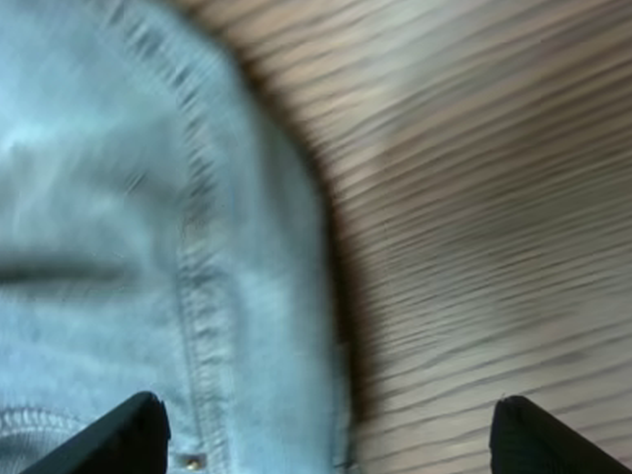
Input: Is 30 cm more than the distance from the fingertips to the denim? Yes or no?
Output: yes
